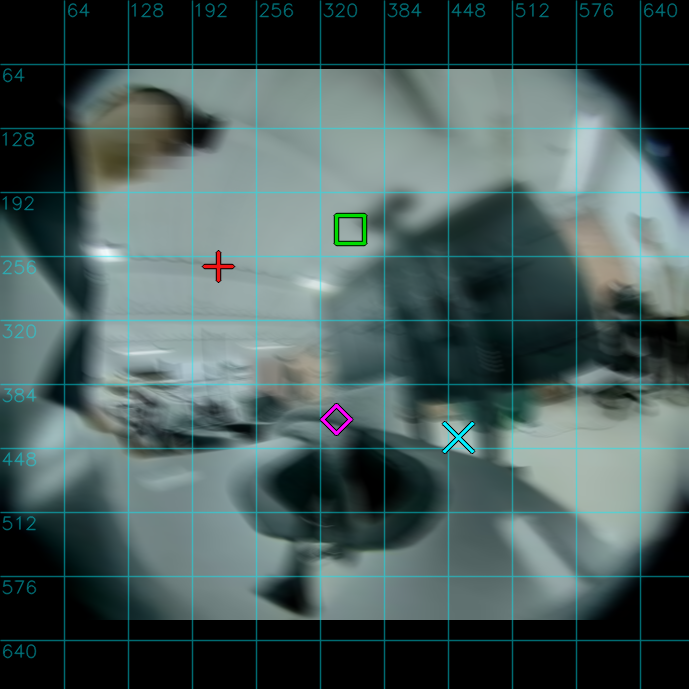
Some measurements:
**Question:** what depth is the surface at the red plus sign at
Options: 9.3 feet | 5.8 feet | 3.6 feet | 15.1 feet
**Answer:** 5.8 feet

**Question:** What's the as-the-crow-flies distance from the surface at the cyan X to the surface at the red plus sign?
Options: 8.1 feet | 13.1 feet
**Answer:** 13.1 feet

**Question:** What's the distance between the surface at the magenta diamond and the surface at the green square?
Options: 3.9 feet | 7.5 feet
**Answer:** 7.5 feet

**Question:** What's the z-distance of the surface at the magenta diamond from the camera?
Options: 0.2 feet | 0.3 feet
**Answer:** 0.3 feet

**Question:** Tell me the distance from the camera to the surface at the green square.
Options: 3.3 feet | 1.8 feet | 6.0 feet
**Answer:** 6.0 feet

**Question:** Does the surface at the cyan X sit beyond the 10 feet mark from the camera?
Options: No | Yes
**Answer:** No

